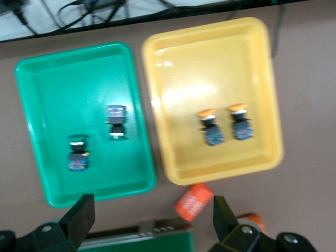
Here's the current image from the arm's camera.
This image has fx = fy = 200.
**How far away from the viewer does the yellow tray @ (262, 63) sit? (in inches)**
Maybe 17.4 in.

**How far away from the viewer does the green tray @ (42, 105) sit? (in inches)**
Maybe 18.2 in.

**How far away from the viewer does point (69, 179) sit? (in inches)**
Maybe 18.8 in.

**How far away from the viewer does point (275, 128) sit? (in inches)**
Maybe 17.8 in.

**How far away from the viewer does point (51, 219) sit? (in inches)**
Maybe 19.0 in.

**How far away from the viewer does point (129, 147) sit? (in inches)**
Maybe 18.6 in.

